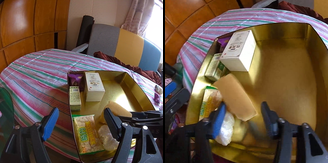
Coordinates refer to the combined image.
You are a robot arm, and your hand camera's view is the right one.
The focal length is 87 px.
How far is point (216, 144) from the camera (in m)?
0.142
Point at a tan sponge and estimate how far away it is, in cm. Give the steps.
Pixel: (235, 97)
Endpoints: (223, 76), (248, 120)
Span in the image = sqrt((248 - 223)^2 + (120 - 76)^2) = 51 px
True span: about 8.1 cm
Distance from the camera = focal length * true span / span in the image = 87 * 8.1 / 51 = 13.8 cm
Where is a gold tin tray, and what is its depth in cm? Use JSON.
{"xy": [299, 72], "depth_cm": 15.3}
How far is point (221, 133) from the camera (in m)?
0.113
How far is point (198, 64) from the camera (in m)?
0.302
